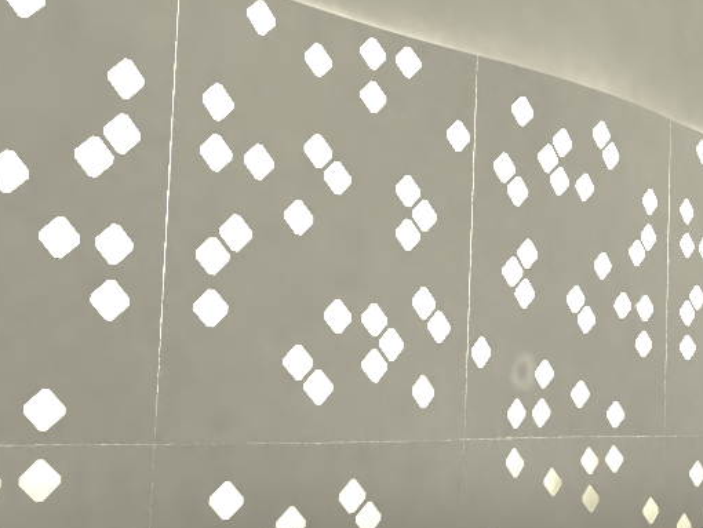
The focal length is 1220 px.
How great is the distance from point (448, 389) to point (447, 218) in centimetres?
28

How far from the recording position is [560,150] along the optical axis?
2.32 m

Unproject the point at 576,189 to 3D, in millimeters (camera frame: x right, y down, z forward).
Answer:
(417, -138, 2238)

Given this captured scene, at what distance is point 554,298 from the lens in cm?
220

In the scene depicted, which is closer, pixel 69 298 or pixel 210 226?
pixel 69 298

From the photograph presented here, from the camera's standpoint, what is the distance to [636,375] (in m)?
2.37

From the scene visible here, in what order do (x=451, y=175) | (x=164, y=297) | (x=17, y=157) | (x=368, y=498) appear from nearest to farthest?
(x=17, y=157), (x=164, y=297), (x=368, y=498), (x=451, y=175)

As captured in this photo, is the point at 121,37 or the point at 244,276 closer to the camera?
the point at 121,37

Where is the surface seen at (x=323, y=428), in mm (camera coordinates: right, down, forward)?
(-40, 239, 1791)

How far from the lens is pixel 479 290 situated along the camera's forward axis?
2060 mm

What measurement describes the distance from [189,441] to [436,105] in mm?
712

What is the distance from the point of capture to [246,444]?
170 centimetres

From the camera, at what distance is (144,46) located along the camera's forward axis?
5.37ft

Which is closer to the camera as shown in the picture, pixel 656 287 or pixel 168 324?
pixel 168 324

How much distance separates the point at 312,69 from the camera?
6.28ft

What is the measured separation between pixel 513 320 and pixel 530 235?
16 cm

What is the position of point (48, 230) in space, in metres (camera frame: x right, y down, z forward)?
(-0.38, -0.04, 1.61)

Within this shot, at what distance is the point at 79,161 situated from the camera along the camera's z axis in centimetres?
164

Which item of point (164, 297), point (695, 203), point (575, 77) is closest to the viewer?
point (164, 297)

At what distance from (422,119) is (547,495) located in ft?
2.37

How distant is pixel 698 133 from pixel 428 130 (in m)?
0.84

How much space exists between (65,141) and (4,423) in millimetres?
352

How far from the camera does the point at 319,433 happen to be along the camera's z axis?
1784 millimetres
